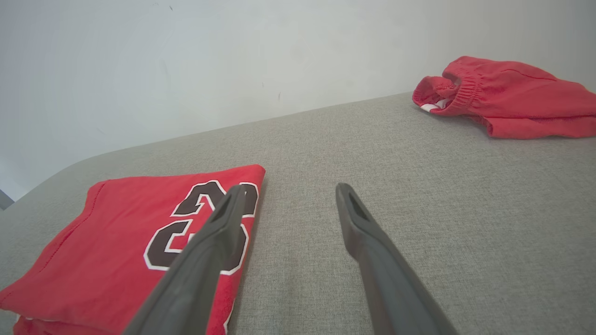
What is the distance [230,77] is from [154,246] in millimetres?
527

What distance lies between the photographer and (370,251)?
0.248 ft

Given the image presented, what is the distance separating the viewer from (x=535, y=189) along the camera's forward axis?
0.600ft

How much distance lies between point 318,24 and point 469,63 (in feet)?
1.12

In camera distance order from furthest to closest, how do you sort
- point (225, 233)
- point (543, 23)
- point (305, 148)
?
point (543, 23) > point (305, 148) > point (225, 233)

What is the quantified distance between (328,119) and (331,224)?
0.743 ft

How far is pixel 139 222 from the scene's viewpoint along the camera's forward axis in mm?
209

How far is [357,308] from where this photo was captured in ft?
0.48

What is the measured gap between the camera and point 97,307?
157 millimetres

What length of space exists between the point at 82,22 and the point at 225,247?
31.07 inches

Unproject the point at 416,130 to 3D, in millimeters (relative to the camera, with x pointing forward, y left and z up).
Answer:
(284, -147, 68)

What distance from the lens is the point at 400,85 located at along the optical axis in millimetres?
575

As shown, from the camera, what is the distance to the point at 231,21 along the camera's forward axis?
0.52 metres

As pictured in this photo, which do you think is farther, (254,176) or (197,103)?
(197,103)

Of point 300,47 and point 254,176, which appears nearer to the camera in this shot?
point 254,176

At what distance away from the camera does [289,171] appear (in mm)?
268

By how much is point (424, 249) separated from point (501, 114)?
0.19 m

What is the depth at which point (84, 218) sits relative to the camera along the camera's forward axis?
235mm

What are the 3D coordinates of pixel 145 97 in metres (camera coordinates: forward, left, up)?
(0.626, 0.424, 0.243)

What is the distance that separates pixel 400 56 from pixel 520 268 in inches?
21.39

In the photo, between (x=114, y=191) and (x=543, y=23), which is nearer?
(x=114, y=191)

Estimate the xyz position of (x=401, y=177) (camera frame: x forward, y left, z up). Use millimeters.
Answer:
(223, -100, 7)

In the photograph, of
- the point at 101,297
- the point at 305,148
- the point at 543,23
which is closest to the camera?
the point at 101,297
